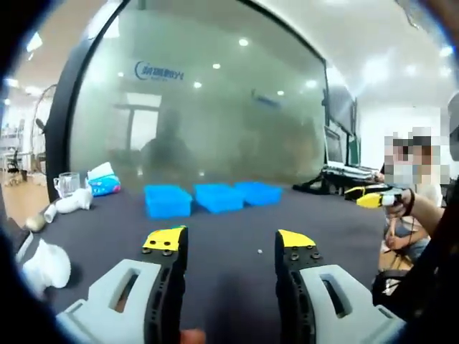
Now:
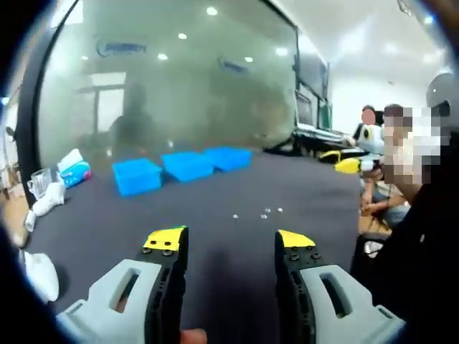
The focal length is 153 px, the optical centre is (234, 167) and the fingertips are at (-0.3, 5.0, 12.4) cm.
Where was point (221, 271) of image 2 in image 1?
[236, 295]
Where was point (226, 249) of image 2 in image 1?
[244, 276]
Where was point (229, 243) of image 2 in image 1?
[248, 272]
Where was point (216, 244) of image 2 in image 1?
[235, 271]
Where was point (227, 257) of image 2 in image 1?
[244, 284]
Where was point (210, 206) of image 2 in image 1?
[237, 238]
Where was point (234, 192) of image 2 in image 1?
[261, 227]
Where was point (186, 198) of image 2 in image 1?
[214, 229]
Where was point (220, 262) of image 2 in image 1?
[236, 287]
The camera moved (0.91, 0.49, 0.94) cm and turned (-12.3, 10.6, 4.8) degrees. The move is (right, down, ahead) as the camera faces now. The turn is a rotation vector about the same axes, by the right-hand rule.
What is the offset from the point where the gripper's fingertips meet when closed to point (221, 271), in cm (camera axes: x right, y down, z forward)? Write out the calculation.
Match in image 1: (236, 295)
Lens distortion: too large to triangulate
Depth by eye ≈ 14.5 cm
Right of the camera ≈ -1.5 cm
Down from the camera ≈ 12.1 cm
Offset = (right, down, depth) − fingertips = (-1.5, 12.1, 14.5) − (-0.3, 5.0, 12.4) = (-1.2, 7.1, 2.1) cm
Is that point where the fingertips would close? no
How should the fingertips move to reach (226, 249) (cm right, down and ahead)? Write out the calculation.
Match in image 1: (244, 276)
Lens distortion: too large to triangulate
Depth by eye ≈ 18.4 cm
Right of the camera ≈ -0.9 cm
Down from the camera ≈ 11.0 cm
Offset = (right, down, depth) − fingertips = (-0.9, 11.0, 18.4) − (-0.3, 5.0, 12.4) = (-0.6, 6.0, 6.0) cm
Is that point where the fingertips would close? no
